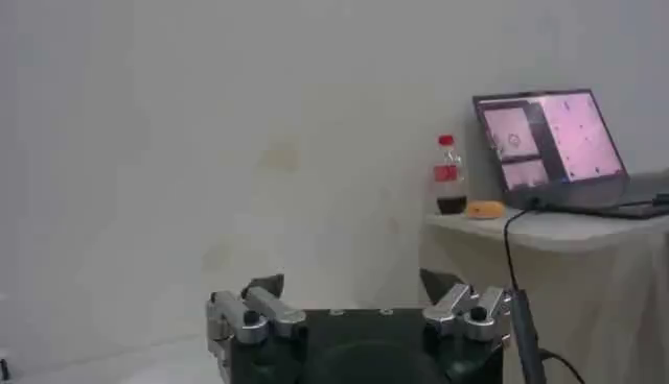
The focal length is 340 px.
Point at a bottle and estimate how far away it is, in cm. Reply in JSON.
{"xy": [450, 169], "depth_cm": 71.5}
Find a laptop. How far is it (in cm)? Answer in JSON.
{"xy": [558, 162], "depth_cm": 79.2}
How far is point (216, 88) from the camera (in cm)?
65.6
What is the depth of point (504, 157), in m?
0.758
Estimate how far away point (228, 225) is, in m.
0.674
